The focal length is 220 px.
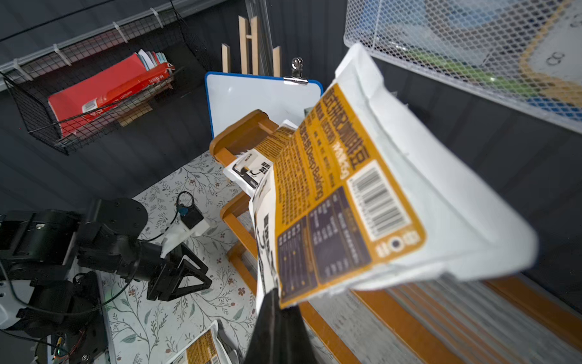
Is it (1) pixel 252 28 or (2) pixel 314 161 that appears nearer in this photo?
(2) pixel 314 161

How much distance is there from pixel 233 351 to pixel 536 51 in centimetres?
59.0

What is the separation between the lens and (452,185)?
0.065m

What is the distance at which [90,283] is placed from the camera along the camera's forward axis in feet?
1.713

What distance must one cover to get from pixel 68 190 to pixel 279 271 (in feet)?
2.569

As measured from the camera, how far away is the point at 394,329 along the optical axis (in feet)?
0.589

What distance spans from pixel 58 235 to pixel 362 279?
0.388 m

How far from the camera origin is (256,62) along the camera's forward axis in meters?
0.457

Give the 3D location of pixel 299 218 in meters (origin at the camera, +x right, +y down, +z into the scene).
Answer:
(0.003, 0.015, 0.098)

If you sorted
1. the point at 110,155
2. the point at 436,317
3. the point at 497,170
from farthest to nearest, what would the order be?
the point at 110,155
the point at 497,170
the point at 436,317

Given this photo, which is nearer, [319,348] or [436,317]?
[436,317]

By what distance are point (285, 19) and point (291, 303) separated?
683 millimetres

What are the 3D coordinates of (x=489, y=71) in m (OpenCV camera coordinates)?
(0.214, -0.111, 0.242)

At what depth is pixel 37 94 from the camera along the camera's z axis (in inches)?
17.40

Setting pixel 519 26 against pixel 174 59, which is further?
pixel 174 59

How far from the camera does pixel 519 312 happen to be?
17.7cm

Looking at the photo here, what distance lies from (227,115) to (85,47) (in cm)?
32.1

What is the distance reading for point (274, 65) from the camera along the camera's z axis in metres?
0.444

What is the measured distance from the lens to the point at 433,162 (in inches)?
2.71

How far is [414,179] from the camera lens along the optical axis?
6.9cm

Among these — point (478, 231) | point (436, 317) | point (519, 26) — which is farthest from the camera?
point (519, 26)

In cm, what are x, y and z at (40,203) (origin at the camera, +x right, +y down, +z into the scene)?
(-67.3, 5.4, 54.9)

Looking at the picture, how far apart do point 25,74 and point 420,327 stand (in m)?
0.745
